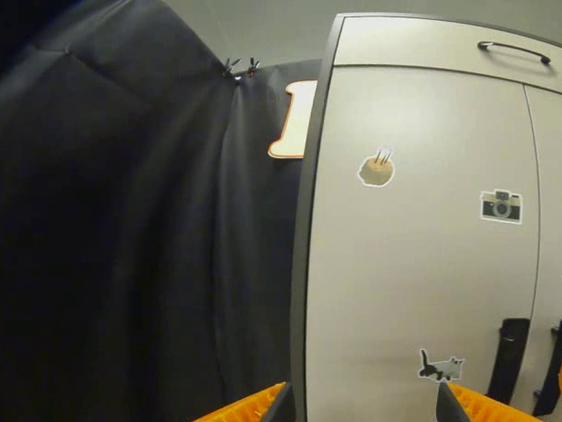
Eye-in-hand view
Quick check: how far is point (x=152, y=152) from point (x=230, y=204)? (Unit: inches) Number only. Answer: 12.1
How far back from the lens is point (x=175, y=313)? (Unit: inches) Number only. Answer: 27.0
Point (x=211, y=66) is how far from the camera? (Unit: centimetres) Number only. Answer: 79.2
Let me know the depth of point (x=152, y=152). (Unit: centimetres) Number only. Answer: 62.9
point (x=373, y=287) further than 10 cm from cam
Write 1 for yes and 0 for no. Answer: 1
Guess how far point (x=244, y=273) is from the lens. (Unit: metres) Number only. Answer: 0.796
